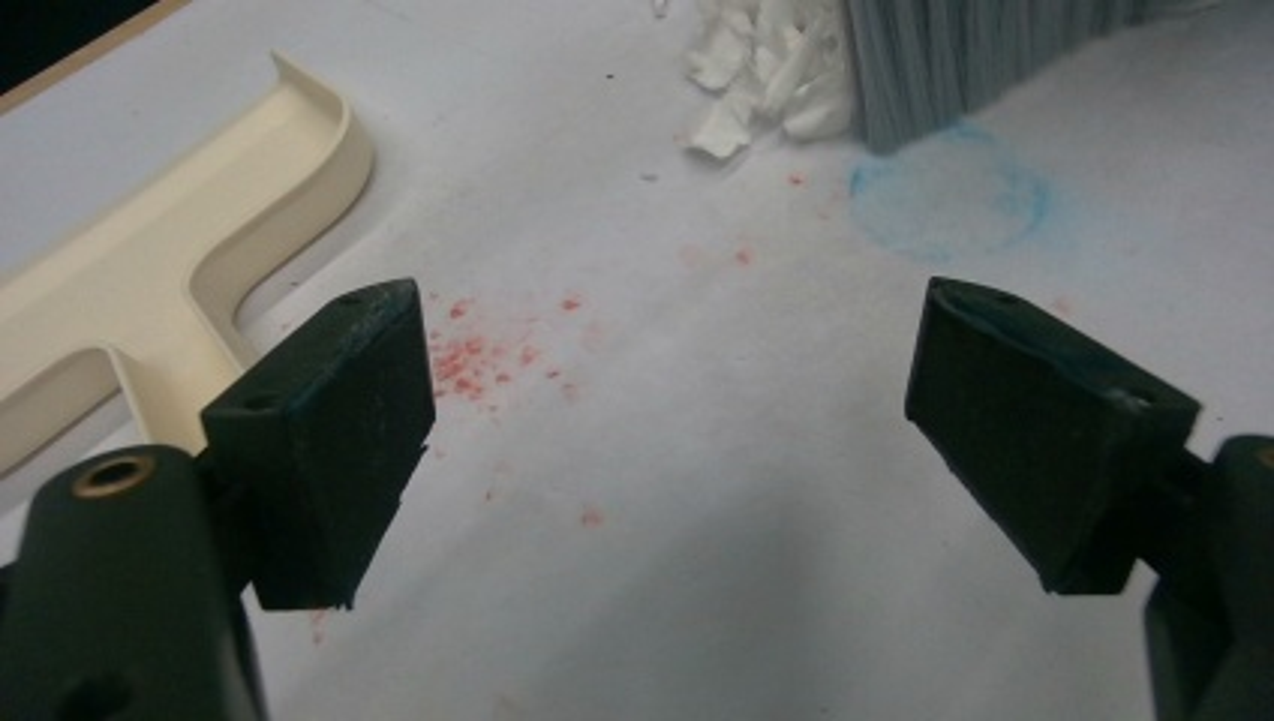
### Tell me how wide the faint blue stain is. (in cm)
4.3 cm.

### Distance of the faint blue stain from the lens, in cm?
15.8 cm.

